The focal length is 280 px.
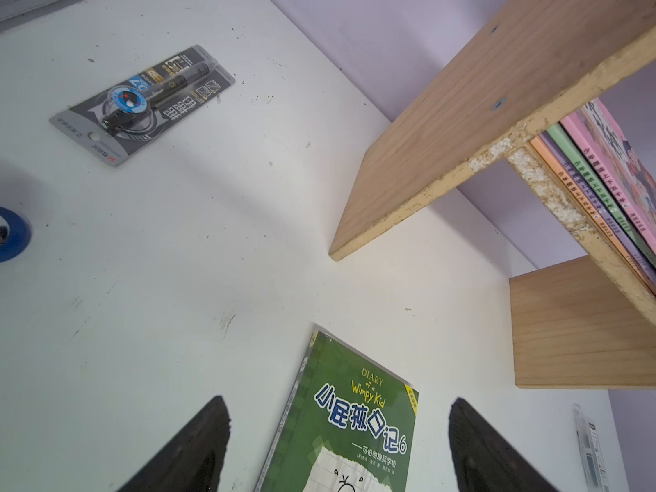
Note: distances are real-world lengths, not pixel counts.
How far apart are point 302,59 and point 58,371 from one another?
45.8 cm

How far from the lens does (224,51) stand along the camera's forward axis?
36.1 centimetres

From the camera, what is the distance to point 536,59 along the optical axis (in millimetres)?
174

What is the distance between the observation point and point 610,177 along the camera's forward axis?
6.72 inches

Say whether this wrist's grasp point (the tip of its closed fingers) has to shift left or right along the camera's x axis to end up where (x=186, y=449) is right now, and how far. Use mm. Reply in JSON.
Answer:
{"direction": "left", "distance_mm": 40}

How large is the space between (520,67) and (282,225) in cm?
24.2

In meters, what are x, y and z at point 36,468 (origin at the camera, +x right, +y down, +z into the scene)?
(-0.170, 0.122, 0.165)

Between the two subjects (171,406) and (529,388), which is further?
(529,388)

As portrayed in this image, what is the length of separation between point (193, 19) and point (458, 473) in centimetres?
47.2

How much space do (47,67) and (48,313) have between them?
7.93 inches

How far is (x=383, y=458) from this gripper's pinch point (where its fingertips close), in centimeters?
23.5

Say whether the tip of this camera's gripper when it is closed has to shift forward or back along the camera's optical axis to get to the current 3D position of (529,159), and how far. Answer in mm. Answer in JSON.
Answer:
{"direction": "forward", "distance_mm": 77}

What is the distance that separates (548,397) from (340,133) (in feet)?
1.89

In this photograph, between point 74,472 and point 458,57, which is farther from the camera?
point 458,57

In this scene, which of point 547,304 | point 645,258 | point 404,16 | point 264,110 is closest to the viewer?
point 645,258

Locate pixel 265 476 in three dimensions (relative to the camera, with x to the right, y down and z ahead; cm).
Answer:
(-4.9, 17.2, 21.8)

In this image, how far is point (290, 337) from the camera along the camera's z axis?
0.898 ft

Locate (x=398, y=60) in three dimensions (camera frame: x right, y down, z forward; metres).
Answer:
(0.119, -0.292, 0.464)

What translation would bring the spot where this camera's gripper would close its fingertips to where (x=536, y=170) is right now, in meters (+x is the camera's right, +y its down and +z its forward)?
(0.132, -0.098, 0.080)

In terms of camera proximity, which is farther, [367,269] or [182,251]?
[367,269]

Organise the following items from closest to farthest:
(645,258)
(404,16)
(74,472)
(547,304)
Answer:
1. (74,472)
2. (645,258)
3. (404,16)
4. (547,304)

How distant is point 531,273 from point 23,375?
2.205 ft

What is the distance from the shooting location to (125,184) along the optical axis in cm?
24.7

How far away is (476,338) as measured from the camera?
1.413 feet

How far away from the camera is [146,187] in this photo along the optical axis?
255 millimetres

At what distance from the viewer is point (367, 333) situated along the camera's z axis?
12.76 inches

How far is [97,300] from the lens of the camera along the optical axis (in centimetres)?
20.9
